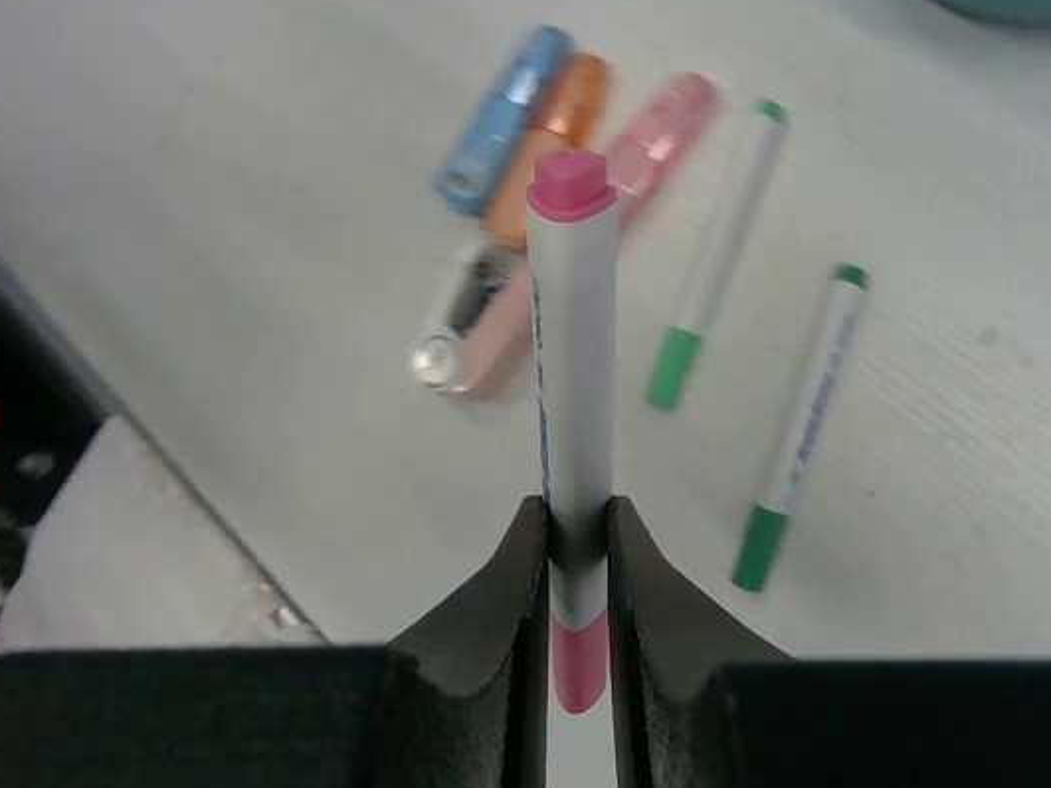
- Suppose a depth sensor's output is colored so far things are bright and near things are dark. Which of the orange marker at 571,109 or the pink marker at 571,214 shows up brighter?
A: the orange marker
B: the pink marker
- A
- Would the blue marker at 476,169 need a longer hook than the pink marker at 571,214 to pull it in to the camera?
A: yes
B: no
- A
